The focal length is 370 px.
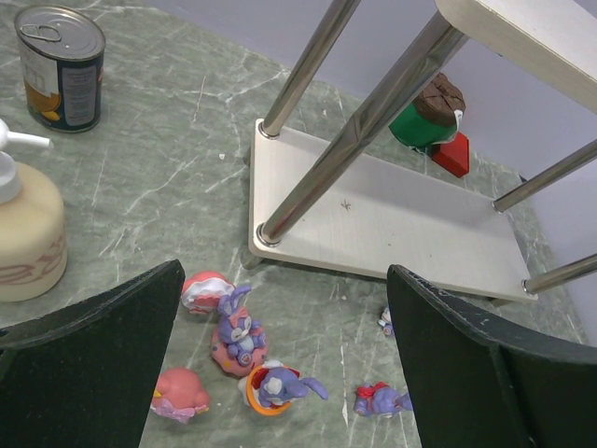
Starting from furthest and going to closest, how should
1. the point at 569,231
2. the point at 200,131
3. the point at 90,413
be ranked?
1. the point at 569,231
2. the point at 200,131
3. the point at 90,413

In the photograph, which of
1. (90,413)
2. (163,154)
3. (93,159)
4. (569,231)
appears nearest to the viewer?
(90,413)

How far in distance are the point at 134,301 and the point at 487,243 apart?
612 mm

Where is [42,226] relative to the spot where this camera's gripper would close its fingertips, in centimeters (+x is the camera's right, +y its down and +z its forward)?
(-17.5, -1.8, 10.8)

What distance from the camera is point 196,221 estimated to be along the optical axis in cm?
44.5

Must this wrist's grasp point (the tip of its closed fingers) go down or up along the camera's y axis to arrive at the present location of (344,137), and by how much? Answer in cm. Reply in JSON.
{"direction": "up", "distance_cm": 8.6}

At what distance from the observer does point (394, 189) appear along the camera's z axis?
55.1 centimetres

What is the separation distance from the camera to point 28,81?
36.7 cm

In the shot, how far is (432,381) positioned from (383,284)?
45.4cm

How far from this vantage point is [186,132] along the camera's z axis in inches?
19.86

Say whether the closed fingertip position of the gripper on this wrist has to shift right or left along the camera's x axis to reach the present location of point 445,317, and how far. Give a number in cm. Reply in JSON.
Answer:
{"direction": "right", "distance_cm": 4.2}

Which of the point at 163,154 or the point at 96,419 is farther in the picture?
the point at 163,154

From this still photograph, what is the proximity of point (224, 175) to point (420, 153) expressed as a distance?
0.454m

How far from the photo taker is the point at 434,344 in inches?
3.74

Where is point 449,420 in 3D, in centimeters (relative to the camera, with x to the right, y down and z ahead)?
(3.6, 4.6, 8.6)

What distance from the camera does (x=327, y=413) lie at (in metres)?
0.405

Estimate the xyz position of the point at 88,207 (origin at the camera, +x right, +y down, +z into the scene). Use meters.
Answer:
(-0.226, -0.020, 0.392)

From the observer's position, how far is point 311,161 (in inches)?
19.48

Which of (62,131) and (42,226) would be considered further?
(62,131)

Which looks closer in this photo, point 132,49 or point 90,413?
point 90,413

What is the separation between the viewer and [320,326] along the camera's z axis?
1.492ft

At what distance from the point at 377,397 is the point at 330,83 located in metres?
0.585

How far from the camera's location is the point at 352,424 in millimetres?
413

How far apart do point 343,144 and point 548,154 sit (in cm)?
86.2

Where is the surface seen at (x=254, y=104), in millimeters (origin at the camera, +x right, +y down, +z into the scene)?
(-71, -201, 599)

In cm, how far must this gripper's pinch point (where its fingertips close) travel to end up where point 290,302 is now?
31.1

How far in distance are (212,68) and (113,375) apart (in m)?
0.586
